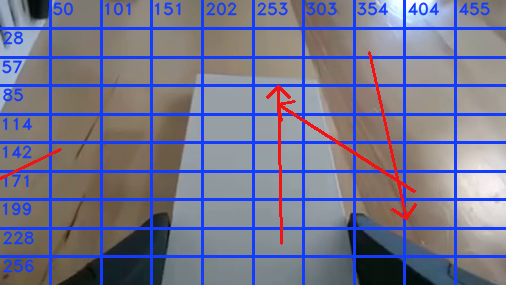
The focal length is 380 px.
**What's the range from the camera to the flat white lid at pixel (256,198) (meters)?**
0.106 m

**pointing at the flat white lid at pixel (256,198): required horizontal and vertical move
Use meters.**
left by 0.004 m, then up by 0.013 m

